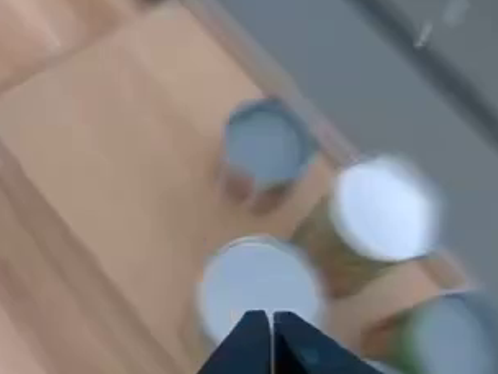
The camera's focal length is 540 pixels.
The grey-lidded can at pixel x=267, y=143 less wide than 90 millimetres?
yes
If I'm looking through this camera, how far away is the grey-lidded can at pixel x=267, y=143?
It's roughly 36.4 centimetres from the lens.
